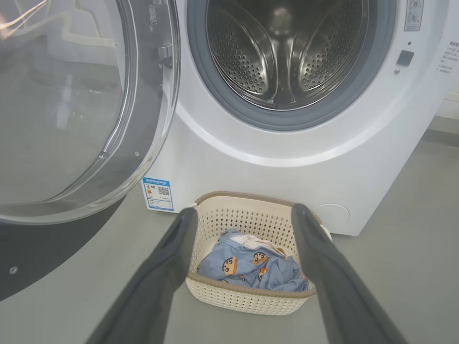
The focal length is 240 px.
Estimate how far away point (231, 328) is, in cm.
43.9
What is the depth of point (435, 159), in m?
1.031
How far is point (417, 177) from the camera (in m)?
0.903
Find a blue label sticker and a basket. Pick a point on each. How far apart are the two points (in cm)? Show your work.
Blue label sticker: pixel (157, 189), depth ~ 55.4 cm
Basket: pixel (256, 214), depth ~ 55.7 cm
Gap across the image ~ 23.6 cm
Depth gap = 55.7 - 55.4 = 0.3 cm
Distance = sqrt(gap across the image**2 + depth gap**2) = sqrt(23.6**2 + 0.3**2) = 23.6 cm
